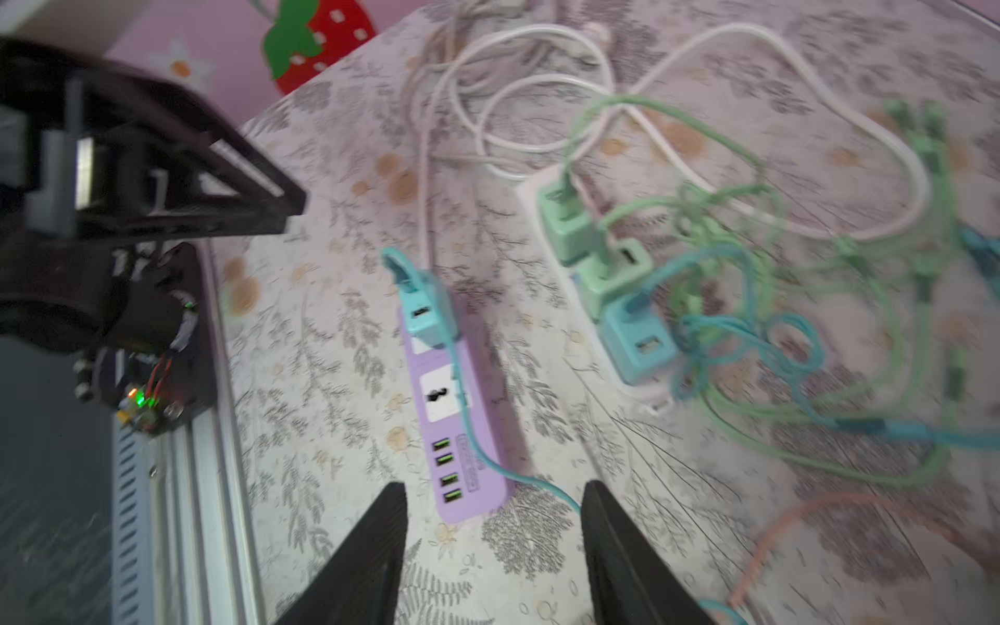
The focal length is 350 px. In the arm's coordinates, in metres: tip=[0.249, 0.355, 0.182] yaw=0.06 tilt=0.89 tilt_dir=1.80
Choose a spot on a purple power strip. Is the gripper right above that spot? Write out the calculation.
Purple power strip: pixel (470, 487)
Where the gripper would land: (545, 483)
Error right in the image: about -0.047 m
Error up in the image: about -0.001 m
Image right, in the arm's axes = (cos(yaw), sin(yaw)) = (cos(0.06), sin(0.06)) = (0.998, 0.060)
Image up, in the arm's axes = (-sin(yaw), cos(yaw)) = (-0.060, 0.998)
Move = error right * image right + error up * image up = -0.047 * (0.998, 0.060) + (-0.001) * (-0.060, 0.998) = (-0.047, -0.004) m
Goal = tip + move = (0.249, 0.355) + (-0.047, -0.004) = (0.202, 0.351) m
Length of the move = sqrt((-0.047)^2 + (-0.004)^2) = 0.047 m
Lined up (within 0.02 m)? 0.047 >= 0.02, so no
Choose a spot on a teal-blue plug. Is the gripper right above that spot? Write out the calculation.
Teal-blue plug: pixel (425, 298)
Where the gripper would land: (545, 483)
Error right in the image: about -0.068 m
Error up in the image: about 0.106 m
Image right, in the arm's axes = (cos(yaw), sin(yaw)) = (cos(0.06), sin(0.06)) = (0.998, 0.060)
Image up, in the arm's axes = (-sin(yaw), cos(yaw)) = (-0.060, 0.998)
Move = error right * image right + error up * image up = -0.068 * (0.998, 0.060) + 0.106 * (-0.060, 0.998) = (-0.074, 0.102) m
Goal = tip + move = (0.249, 0.355) + (-0.074, 0.102) = (0.175, 0.457) m
Length of the move = sqrt((-0.074)^2 + 0.102^2) = 0.126 m
Lined up (within 0.02 m)? 0.126 >= 0.02, so no
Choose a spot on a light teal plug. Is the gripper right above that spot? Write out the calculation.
Light teal plug: pixel (605, 280)
Where the gripper would land: (545, 483)
Error right in the image: about 0.047 m
Error up in the image: about 0.104 m
Image right, in the arm's axes = (cos(yaw), sin(yaw)) = (cos(0.06), sin(0.06)) = (0.998, 0.060)
Image up, in the arm's axes = (-sin(yaw), cos(yaw)) = (-0.060, 0.998)
Move = error right * image right + error up * image up = 0.047 * (0.998, 0.060) + 0.104 * (-0.060, 0.998) = (0.041, 0.107) m
Goal = tip + move = (0.249, 0.355) + (0.041, 0.107) = (0.290, 0.462) m
Length of the move = sqrt(0.041^2 + 0.107^2) = 0.115 m
Lined up (within 0.02 m)? 0.115 >= 0.02, so no
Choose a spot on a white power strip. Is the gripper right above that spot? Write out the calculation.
White power strip: pixel (651, 394)
Where the gripper would land: (545, 483)
Error right in the image: about 0.073 m
Error up in the image: about 0.052 m
Image right, in the arm's axes = (cos(yaw), sin(yaw)) = (cos(0.06), sin(0.06)) = (0.998, 0.060)
Image up, in the arm's axes = (-sin(yaw), cos(yaw)) = (-0.060, 0.998)
Move = error right * image right + error up * image up = 0.073 * (0.998, 0.060) + 0.052 * (-0.060, 0.998) = (0.070, 0.056) m
Goal = tip + move = (0.249, 0.355) + (0.070, 0.056) = (0.319, 0.411) m
Length of the move = sqrt(0.070^2 + 0.056^2) = 0.090 m
Lined up (within 0.02 m)? 0.090 >= 0.02, so no
